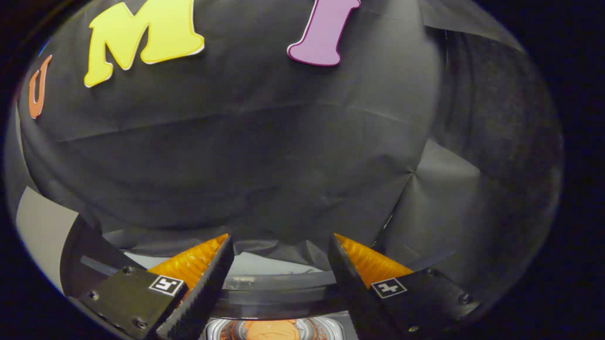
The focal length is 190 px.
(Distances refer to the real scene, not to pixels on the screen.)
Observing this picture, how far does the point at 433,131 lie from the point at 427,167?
121 millimetres

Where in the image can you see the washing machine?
(275, 337)

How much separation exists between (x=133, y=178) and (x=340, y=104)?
0.654 m

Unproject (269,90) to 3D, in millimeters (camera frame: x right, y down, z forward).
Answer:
(-72, -206, 386)

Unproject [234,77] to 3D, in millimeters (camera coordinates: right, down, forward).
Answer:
(-142, -230, 342)

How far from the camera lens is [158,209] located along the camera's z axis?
18.65 inches

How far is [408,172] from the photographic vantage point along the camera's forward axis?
519mm

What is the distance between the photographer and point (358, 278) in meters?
0.087

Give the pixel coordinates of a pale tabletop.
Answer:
[264,263]

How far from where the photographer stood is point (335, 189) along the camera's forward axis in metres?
0.577

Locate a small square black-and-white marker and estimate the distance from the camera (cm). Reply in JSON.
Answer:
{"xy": [165, 285], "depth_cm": 5.4}

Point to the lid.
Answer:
(281, 299)

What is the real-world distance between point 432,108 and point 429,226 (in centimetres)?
40.3

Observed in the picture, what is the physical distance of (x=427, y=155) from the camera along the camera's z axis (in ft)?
1.525

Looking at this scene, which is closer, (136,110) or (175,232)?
(136,110)

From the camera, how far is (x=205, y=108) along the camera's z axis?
369 millimetres

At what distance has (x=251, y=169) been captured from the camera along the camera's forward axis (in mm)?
518

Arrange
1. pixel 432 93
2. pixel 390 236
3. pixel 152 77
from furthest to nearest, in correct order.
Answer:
pixel 390 236
pixel 432 93
pixel 152 77

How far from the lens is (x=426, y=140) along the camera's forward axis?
0.459 meters

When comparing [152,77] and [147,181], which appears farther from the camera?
[147,181]

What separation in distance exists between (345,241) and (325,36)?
0.441 m
